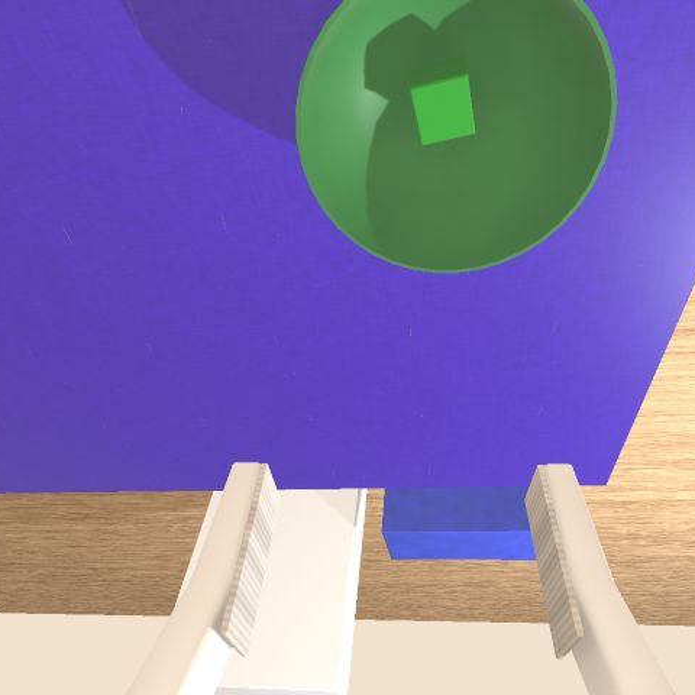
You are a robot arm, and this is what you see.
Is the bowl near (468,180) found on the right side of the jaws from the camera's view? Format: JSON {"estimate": true}
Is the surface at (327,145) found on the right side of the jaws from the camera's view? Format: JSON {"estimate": false}
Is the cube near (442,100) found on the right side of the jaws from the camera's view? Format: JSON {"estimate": true}
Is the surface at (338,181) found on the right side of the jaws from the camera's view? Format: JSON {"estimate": false}
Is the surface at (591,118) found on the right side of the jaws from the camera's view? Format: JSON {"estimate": true}
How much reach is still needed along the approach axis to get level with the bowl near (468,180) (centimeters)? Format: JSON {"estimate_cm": 29.7}
